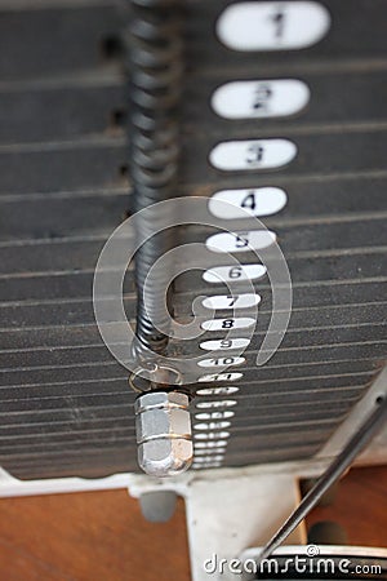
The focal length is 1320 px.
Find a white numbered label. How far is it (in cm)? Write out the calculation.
Pixel: (261, 98)
Edges: (212, 102), (310, 94)
Span in pixels = √((310 - 212)² + (102 - 94)²) = 98 px
Actual span ≈ 3.5 cm
Distance = focal length · actual span / span in pixels = 1320 · 3.5 / 98 = 47.1 cm
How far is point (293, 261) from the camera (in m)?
0.578
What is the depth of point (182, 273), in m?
0.573
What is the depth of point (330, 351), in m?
0.688
